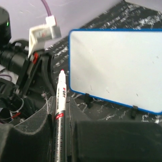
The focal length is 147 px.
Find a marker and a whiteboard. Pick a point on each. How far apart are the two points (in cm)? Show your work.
Marker: pixel (61, 86), depth ~ 15.2 cm
Whiteboard: pixel (125, 70), depth ~ 39.3 cm
Difference across the image ~ 16.2 cm
Depth difference = 39.3 - 15.2 = 24.1 cm
Total distance = sqrt(difference across the image**2 + depth difference**2) = sqrt(16.2**2 + 24.1**2) = 29.0 cm
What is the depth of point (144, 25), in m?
0.64
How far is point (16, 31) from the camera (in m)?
0.71
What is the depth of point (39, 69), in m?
0.30
